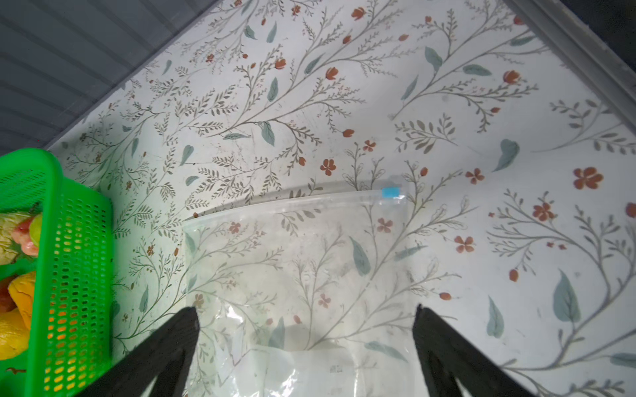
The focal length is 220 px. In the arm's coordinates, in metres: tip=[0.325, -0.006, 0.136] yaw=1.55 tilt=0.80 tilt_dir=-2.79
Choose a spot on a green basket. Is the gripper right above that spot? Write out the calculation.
Green basket: pixel (65, 360)
Going straight down, the gripper lands at: (350, 286)
Offset right in the image ≈ -0.307 m
Offset up in the image ≈ -0.078 m
Image right, in the arm's axes = (cos(yaw), sin(yaw)) = (cos(1.55), sin(1.55)) = (0.021, 1.000)
Image up, in the arm's axes = (-sin(yaw), cos(yaw)) = (-1.000, 0.021)
Move = offset right × image right + offset up × image up = -0.307 × (0.021, 1.000) + (-0.078) × (-1.000, 0.021) = (0.072, -0.309) m
Target = tip + move = (0.325, -0.006) + (0.072, -0.309) = (0.397, -0.315) m
Distance to move = √(0.072² + (-0.309)²) = 0.317 m
Lined up (within 0.02 m)? 0.317 ≥ 0.02, so no
